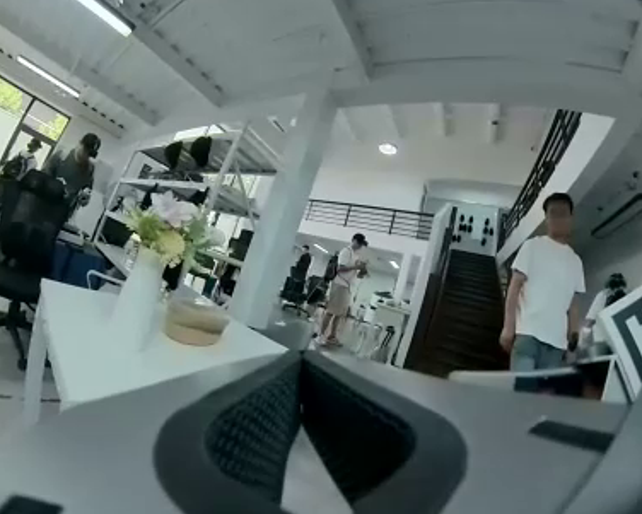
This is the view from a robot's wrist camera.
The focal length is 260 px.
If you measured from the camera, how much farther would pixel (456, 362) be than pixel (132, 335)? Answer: 2933 millimetres
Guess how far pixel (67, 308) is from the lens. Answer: 490 millimetres
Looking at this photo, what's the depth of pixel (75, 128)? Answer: 3519 millimetres
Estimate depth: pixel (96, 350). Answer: 414 millimetres
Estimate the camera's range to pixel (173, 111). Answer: 3387 millimetres
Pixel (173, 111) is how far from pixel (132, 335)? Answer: 4335 millimetres
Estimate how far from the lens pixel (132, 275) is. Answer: 481 millimetres
